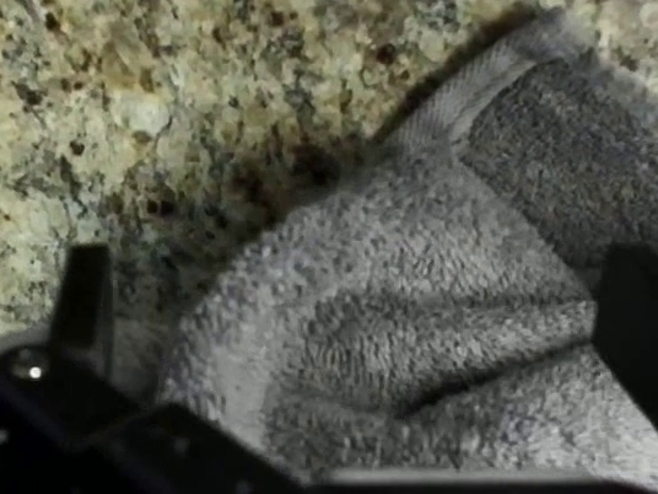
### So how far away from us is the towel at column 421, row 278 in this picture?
roughly 0.238 m

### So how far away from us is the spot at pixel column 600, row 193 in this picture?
roughly 0.307 m

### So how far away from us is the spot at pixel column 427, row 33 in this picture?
roughly 0.290 m

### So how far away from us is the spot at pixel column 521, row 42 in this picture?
roughly 0.283 m

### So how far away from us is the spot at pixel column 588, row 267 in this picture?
roughly 0.314 m

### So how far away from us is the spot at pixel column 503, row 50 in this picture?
roughly 0.285 m

